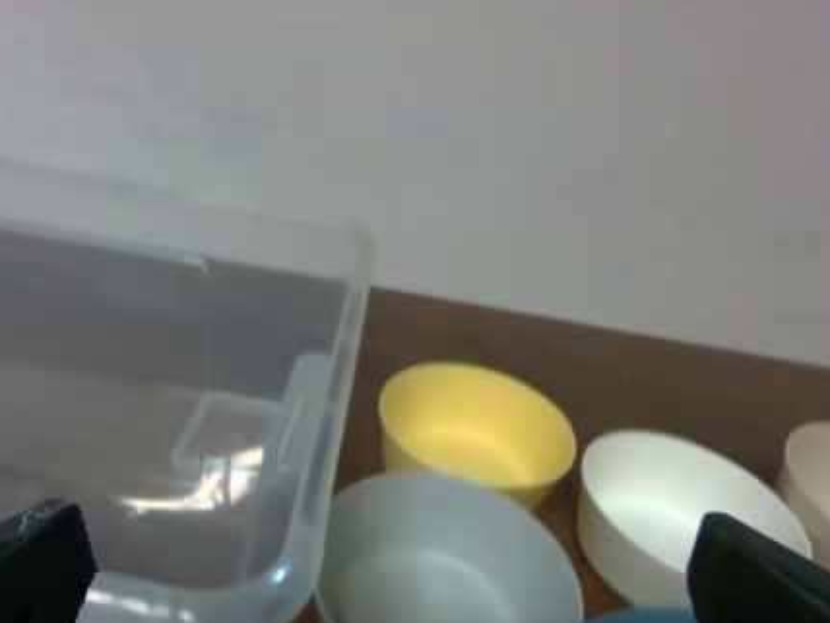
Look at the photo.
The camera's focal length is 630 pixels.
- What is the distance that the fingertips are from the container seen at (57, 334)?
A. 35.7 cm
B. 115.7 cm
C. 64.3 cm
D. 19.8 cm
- A. 35.7 cm
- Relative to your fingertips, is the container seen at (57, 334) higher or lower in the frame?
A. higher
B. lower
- A. higher
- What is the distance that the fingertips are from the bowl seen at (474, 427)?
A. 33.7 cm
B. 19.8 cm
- A. 33.7 cm
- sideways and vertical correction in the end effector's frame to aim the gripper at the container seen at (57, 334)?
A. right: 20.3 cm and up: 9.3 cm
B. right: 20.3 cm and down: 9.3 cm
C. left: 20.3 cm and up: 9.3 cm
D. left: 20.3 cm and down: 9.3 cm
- D. left: 20.3 cm and down: 9.3 cm
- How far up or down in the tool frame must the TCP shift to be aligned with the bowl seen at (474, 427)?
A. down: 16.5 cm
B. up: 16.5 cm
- A. down: 16.5 cm
